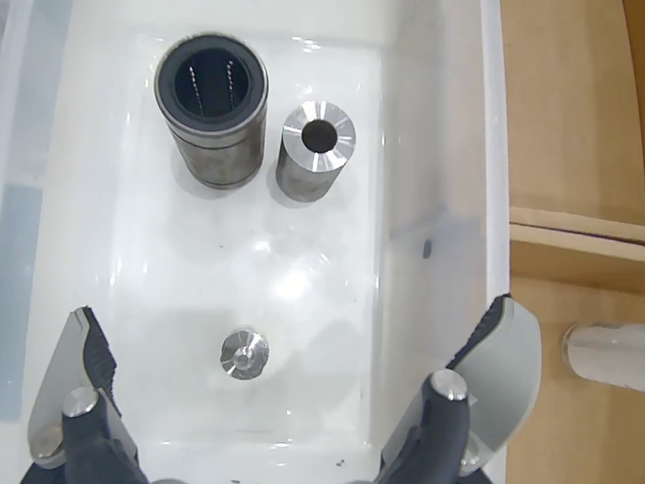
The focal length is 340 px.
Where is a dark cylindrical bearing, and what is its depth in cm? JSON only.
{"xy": [211, 85], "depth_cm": 17.2}
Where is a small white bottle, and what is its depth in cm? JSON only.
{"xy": [609, 349], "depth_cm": 19.0}
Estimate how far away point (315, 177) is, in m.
0.177
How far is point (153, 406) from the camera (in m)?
0.209
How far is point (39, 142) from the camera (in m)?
0.137
